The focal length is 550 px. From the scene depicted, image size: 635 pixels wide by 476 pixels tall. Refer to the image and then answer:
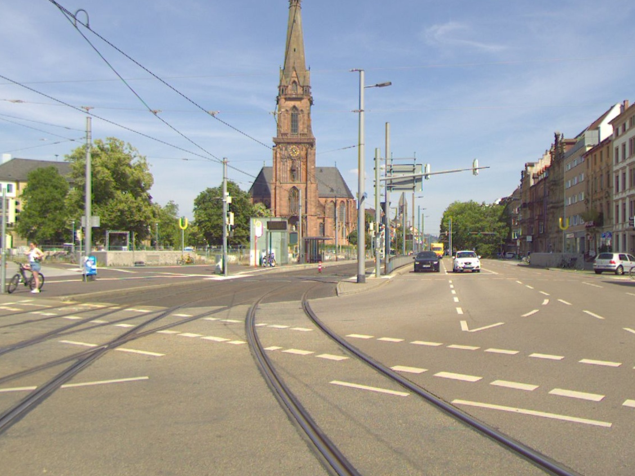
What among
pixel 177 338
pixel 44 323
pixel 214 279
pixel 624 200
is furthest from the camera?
pixel 624 200

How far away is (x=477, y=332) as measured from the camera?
9387 millimetres

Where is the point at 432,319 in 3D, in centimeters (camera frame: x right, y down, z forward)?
(239, 162, 1134)

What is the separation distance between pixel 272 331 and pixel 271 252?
39289 millimetres

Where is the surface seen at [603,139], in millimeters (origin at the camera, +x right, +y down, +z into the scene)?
(36716, -12054, 69522)

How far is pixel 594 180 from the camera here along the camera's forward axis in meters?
73.8

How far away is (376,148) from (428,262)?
1114 centimetres

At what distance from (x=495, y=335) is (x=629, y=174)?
6088cm

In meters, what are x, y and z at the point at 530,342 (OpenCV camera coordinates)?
(3.26, 1.54, 8.34)

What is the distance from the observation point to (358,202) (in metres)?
24.4

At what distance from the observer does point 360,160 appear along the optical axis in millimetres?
24426

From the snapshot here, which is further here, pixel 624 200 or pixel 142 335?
pixel 624 200

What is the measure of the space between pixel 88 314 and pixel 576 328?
1019cm

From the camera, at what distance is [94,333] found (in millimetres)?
9698

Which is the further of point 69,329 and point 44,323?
point 44,323

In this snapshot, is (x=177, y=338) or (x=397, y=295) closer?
(x=177, y=338)

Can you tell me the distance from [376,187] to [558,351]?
78.3 ft

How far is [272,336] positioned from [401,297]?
717 cm

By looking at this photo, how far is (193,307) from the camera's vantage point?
14.0 meters

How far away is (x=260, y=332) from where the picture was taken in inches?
389

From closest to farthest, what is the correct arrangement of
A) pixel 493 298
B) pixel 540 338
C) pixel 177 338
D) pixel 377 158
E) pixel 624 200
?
pixel 540 338
pixel 177 338
pixel 493 298
pixel 377 158
pixel 624 200

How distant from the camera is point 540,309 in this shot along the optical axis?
12490mm

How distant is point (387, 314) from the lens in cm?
1224
